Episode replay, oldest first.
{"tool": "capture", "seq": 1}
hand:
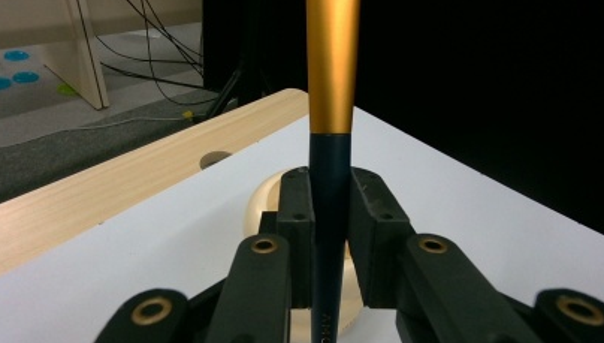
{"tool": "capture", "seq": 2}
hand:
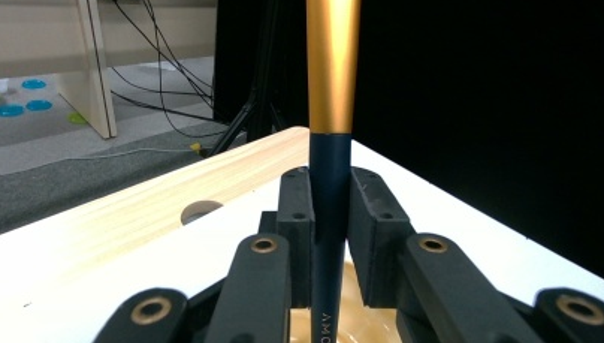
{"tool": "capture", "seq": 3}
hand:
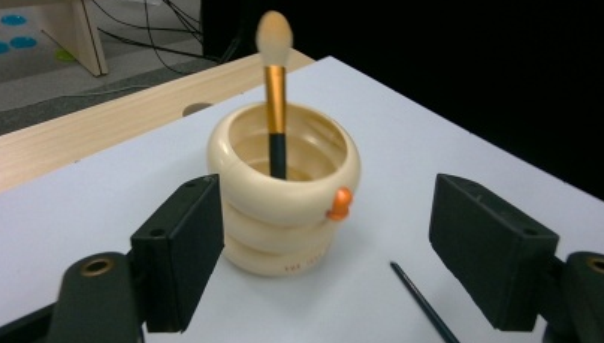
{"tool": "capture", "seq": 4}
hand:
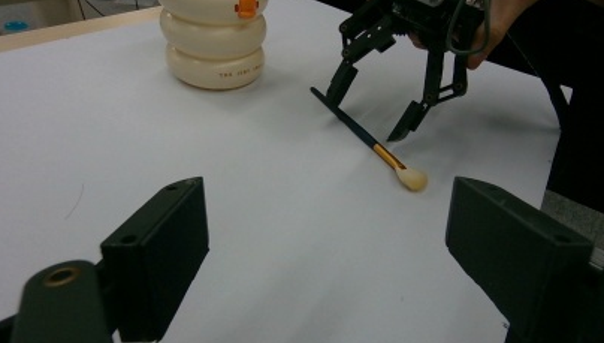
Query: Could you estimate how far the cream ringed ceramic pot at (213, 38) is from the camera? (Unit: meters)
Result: It's about 0.289 m away.
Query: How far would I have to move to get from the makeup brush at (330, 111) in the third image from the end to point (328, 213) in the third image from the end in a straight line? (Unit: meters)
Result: I get 0.030 m.
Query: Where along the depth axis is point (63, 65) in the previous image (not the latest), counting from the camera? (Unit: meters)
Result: Its depth is about 1.523 m.
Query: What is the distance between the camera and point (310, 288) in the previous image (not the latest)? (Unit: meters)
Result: 0.249 m.
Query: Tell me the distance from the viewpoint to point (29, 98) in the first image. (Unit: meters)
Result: Looks like 1.503 m.
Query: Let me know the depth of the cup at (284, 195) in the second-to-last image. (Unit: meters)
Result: Close to 0.182 m.
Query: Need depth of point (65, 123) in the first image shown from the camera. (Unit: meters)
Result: About 1.408 m.
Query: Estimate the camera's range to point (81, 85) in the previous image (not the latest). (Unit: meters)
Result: Close to 1.435 m.
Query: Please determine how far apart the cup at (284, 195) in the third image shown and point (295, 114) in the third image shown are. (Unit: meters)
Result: I'd say 0.084 m.
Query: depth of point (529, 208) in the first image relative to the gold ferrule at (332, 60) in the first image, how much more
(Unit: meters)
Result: 0.323 m behind.
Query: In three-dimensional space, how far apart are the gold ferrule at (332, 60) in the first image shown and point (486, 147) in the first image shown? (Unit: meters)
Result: The distance is about 0.898 m.
